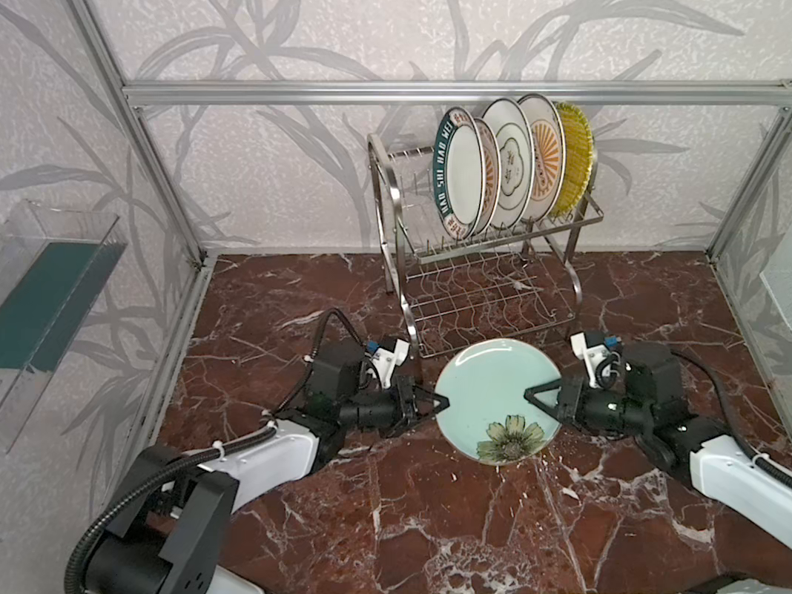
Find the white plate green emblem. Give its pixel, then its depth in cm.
(511, 124), 84.2 cm
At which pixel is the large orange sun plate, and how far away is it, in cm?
(544, 126), 84.5 cm
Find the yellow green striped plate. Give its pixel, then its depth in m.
(576, 138), 0.850 m
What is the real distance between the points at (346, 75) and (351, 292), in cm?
43.6
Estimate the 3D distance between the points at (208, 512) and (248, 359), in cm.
63.6
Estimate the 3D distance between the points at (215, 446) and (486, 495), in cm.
50.9
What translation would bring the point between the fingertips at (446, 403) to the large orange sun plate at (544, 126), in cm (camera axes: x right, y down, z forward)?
15.2, -42.9, 0.1
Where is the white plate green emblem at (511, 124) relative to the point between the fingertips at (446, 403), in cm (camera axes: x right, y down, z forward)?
9.9, -43.2, -0.2
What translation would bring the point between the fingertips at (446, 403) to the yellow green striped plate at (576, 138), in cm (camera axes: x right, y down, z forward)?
20.2, -41.2, 0.6
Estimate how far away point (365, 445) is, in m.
0.949
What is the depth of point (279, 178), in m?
1.133
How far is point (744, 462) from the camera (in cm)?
56.7
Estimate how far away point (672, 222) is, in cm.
123.8
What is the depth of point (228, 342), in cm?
107.8
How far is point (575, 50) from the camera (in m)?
0.937
